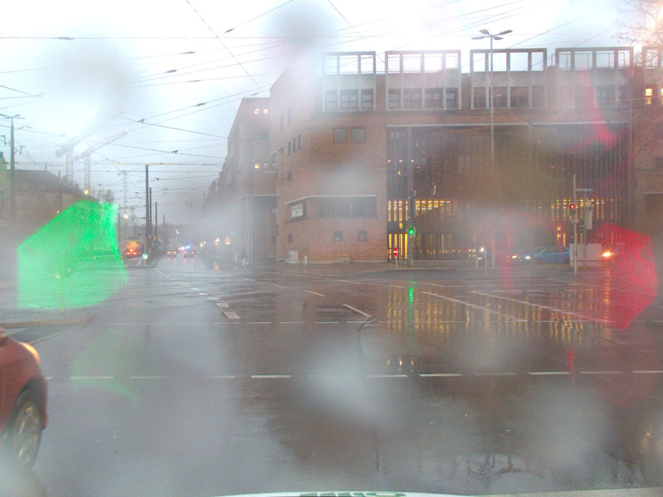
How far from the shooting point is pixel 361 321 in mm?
14126

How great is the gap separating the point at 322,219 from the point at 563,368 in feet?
192

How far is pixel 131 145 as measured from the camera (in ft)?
36.4

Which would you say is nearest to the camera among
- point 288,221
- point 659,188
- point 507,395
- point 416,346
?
point 416,346

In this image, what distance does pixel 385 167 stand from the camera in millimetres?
66555

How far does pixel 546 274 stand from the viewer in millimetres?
35418

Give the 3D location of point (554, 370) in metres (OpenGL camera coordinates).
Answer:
(2.81, -1.47, -8.50)

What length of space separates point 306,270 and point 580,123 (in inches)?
1194

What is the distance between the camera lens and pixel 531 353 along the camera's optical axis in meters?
41.4

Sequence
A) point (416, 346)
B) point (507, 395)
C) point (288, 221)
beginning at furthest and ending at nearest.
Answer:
point (288, 221), point (507, 395), point (416, 346)

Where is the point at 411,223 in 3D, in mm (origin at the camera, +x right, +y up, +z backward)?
(7042, 2097, -58810)

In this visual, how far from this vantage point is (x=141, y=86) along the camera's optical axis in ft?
36.6

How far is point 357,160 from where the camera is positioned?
66667 mm

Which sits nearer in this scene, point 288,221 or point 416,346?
point 416,346

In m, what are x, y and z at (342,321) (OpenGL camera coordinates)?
(0.22, -1.46, -14.04)

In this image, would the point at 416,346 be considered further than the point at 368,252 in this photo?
No

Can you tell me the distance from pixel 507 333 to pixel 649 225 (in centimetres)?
3224

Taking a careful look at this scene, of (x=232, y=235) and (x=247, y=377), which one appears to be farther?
(x=232, y=235)

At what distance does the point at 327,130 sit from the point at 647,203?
3941 centimetres

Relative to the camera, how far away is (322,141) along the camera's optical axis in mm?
66724

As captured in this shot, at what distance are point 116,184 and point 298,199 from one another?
198 feet

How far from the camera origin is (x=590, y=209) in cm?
4264

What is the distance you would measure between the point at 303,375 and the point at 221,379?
38.2 inches
